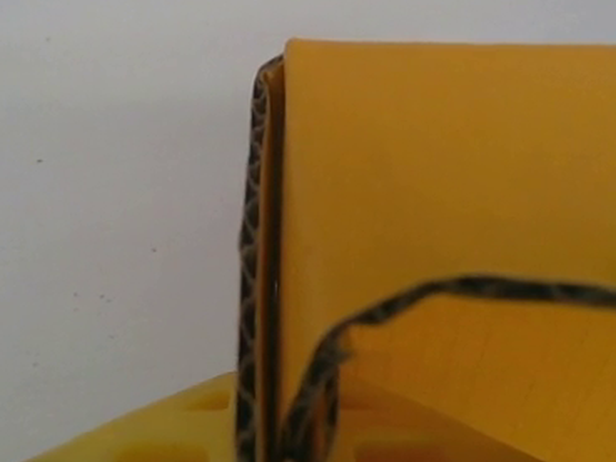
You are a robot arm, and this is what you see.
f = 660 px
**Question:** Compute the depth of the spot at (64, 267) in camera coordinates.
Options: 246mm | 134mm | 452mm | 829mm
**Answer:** 246mm

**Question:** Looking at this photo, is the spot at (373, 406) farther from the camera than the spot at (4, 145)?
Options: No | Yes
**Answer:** No

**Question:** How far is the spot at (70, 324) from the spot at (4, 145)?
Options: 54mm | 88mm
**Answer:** 88mm

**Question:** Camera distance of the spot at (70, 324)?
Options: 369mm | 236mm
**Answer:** 236mm

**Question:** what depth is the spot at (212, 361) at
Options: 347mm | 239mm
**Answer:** 239mm

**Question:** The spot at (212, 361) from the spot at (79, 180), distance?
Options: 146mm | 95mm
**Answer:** 95mm

